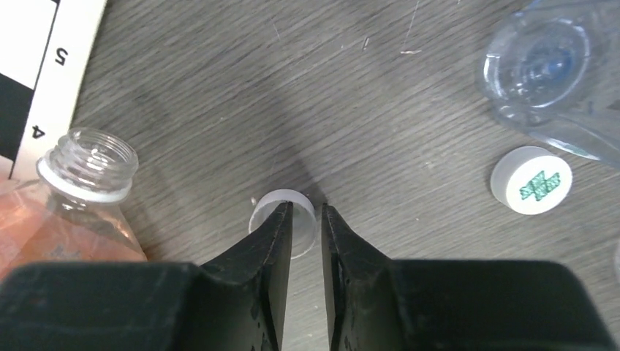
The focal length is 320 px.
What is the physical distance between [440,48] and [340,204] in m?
0.081

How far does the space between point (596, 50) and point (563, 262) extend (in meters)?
0.108

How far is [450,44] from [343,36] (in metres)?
0.044

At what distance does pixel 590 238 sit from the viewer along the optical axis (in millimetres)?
164

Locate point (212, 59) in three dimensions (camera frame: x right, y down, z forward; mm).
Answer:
(-41, -48, 129)

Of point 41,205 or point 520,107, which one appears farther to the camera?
point 520,107

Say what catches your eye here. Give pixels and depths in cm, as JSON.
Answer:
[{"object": "white bottle cap", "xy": [305, 228], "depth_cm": 15.3}]

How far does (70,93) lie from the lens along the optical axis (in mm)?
132

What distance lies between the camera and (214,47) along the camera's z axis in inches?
5.02

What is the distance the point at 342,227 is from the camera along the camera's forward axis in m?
0.111

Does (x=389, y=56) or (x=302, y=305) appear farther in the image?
(x=302, y=305)

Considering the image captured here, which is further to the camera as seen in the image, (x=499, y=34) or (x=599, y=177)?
(x=599, y=177)

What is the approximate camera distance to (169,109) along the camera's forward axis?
136 millimetres

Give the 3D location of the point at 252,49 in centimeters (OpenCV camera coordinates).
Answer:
(-2.4, -5.2, 12.8)

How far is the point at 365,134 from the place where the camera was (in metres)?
0.141

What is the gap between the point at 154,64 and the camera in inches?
5.09

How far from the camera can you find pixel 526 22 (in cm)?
12.4

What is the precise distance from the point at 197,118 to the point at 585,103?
17.0 cm
